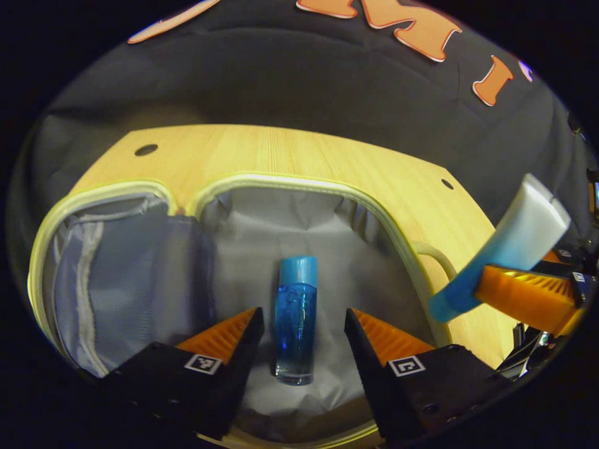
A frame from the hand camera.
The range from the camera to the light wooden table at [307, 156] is 0.382 metres.
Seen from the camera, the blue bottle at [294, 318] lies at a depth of 0.146 metres.
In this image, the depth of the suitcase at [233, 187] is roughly 0.196 metres.
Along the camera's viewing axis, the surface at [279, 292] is 0.166 metres out.
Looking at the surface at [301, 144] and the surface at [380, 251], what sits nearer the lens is the surface at [380, 251].
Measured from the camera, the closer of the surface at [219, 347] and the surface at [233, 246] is the surface at [219, 347].
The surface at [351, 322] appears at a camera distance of 0.120 metres.
